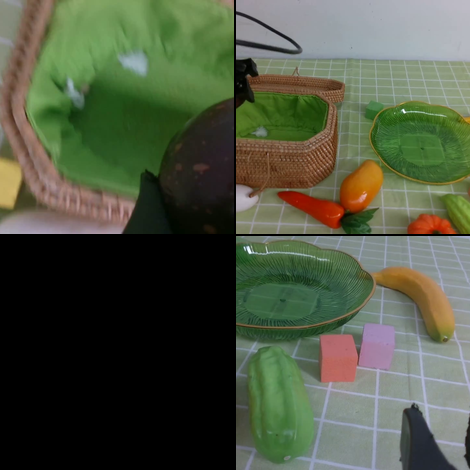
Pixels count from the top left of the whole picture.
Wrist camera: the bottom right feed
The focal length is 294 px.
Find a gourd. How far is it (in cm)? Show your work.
Pixel: (280, 405)
Endpoints: (248, 408), (309, 400)
Apparent size = sqrt((309 - 248)^2 + (408 - 400)^2) = 62 px
Real size ≈ 4.8 cm
Distance from the camera = focal length * real size / apparent size = 294 * 4.8 / 62 = 22.8 cm
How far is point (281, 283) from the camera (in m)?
0.458
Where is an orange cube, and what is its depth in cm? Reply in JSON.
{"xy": [338, 357], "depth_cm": 28.3}
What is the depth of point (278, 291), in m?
0.439
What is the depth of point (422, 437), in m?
0.082
